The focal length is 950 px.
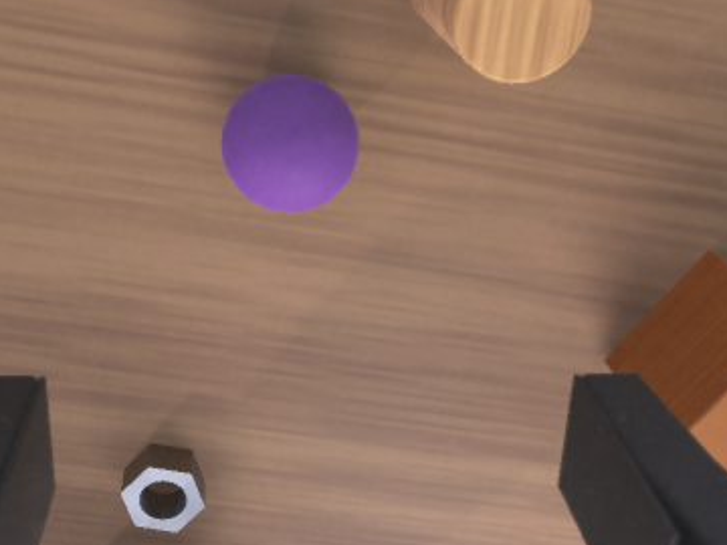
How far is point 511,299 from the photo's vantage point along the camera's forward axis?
328 millimetres

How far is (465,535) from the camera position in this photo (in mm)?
372

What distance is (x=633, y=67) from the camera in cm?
29.8

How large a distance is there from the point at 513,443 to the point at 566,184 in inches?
3.93

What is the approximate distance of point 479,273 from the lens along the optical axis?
0.322 meters

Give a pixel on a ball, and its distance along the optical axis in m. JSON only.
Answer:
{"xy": [289, 144], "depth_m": 0.252}

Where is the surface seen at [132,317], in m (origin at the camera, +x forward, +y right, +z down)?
(0.312, -0.077, 0.015)

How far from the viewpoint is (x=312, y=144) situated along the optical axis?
0.253m

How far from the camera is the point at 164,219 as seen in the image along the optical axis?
298 mm

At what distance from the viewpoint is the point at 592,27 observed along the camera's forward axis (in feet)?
0.951

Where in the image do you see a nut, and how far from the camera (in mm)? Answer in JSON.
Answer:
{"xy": [160, 503], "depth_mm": 340}

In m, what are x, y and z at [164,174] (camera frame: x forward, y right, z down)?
(0.291, -0.062, -0.031)

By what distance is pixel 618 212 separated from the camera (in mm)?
319
